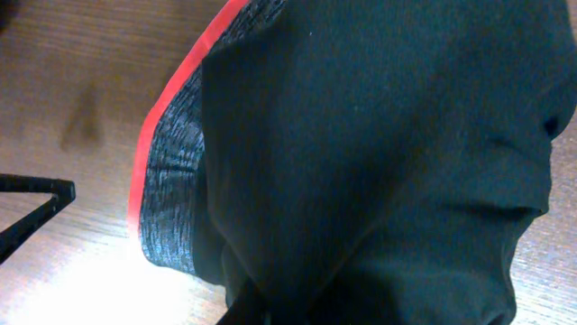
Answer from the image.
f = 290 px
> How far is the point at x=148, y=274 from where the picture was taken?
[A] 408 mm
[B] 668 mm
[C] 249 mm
C
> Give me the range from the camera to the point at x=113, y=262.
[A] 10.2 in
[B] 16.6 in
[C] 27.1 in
A
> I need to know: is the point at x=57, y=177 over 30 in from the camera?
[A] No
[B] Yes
A
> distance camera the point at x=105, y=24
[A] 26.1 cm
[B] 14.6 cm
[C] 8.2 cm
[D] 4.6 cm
A
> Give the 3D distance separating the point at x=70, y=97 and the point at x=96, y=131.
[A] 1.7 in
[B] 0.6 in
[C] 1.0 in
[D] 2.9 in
A
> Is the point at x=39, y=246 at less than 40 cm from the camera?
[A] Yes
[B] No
A
